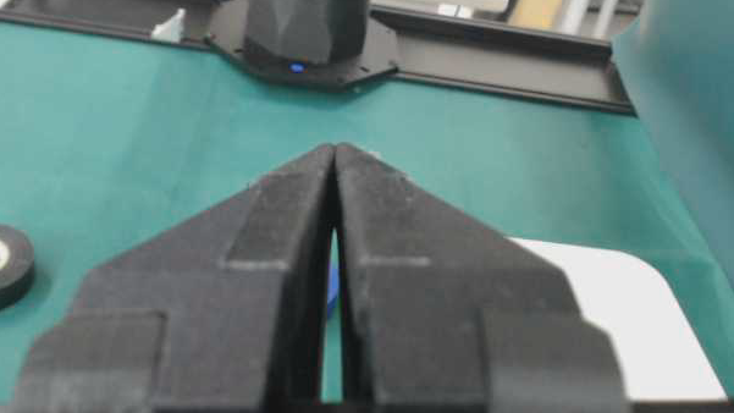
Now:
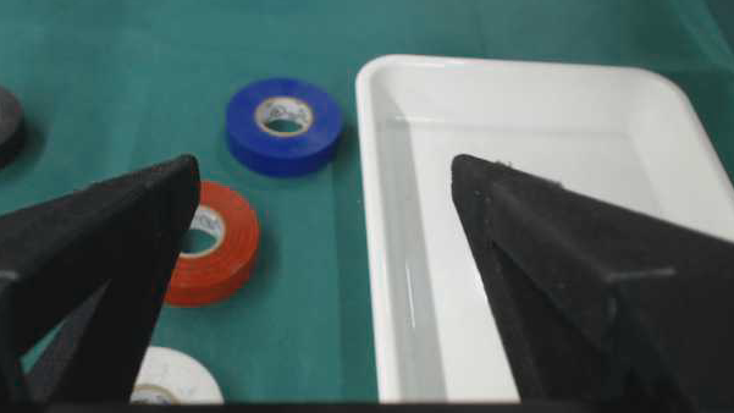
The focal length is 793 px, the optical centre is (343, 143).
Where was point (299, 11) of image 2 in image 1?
hidden
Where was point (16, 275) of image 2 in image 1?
on the gripper
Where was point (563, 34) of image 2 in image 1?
[549, 218]
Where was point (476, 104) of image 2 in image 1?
hidden
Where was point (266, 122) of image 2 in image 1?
hidden
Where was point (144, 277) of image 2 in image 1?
on the gripper
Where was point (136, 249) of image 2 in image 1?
on the gripper
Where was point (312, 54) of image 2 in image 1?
hidden
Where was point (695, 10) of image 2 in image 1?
[671, 203]
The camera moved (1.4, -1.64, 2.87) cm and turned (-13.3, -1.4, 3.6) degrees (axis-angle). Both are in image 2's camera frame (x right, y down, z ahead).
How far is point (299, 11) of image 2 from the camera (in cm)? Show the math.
In image 1: hidden, so can't triangulate
Depth ≈ 60.5 cm
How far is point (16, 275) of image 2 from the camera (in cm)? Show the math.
In image 1: it moves with the camera, so can't triangulate
Depth ≈ 8.9 cm
